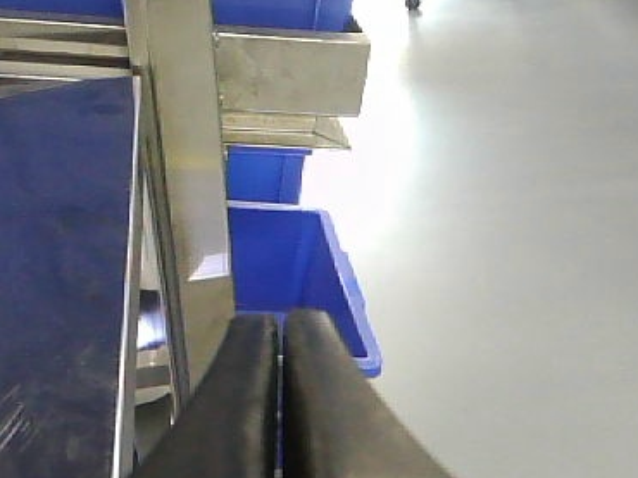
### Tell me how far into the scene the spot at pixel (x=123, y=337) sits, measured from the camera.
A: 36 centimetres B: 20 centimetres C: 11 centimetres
A

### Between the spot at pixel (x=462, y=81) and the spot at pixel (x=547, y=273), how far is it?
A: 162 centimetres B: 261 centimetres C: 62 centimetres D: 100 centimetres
D

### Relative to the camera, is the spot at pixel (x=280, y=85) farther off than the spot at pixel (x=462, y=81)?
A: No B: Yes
A

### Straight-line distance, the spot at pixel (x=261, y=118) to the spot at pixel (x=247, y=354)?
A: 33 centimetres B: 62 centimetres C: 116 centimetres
B

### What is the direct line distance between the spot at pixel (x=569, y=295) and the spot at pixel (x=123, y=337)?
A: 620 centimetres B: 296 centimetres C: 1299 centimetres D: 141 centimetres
D

